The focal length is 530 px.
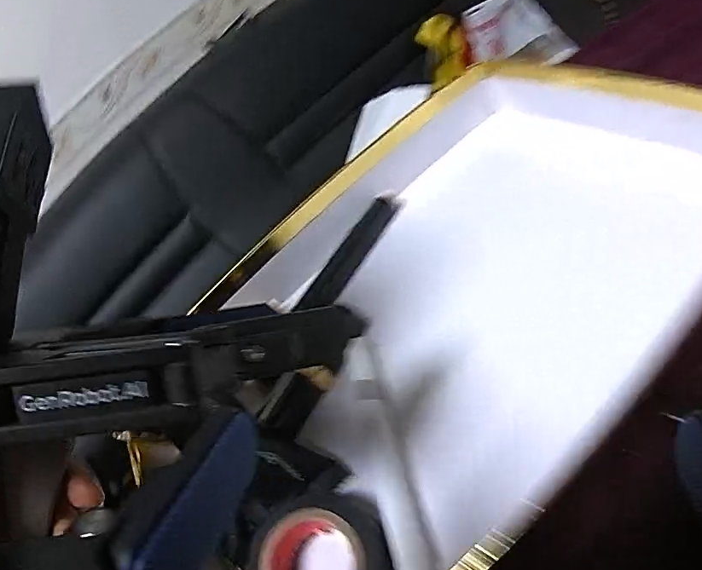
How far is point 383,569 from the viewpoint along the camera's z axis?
6.64 inches

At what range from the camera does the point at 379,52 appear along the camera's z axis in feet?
3.697

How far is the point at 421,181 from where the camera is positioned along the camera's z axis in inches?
13.11

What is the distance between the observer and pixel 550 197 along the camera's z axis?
257 mm

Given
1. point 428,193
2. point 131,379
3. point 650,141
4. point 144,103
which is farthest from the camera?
point 144,103

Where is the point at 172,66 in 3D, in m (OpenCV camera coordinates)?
(-0.468, -0.526, 1.176)

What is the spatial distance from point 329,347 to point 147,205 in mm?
941

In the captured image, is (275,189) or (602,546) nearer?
(602,546)

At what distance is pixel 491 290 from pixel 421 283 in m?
0.043

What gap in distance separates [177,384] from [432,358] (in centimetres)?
13.6

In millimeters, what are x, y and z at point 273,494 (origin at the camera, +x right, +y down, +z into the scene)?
(-36, 88, 209)

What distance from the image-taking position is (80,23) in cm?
105.2

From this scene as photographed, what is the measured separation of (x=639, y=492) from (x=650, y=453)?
15 millimetres

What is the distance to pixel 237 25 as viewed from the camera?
45.68 inches

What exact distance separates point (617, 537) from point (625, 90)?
21.7cm

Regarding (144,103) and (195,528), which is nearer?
(195,528)

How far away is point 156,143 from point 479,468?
1016mm

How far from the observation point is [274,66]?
1079 millimetres

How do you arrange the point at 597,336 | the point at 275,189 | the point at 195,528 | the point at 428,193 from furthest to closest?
the point at 275,189
the point at 428,193
the point at 597,336
the point at 195,528

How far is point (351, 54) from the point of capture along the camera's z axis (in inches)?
43.87

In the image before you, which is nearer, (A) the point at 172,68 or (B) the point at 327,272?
(B) the point at 327,272

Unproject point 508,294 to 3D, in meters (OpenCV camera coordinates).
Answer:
(0.072, 0.005, 0.233)

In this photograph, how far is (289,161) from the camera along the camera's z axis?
1081 millimetres
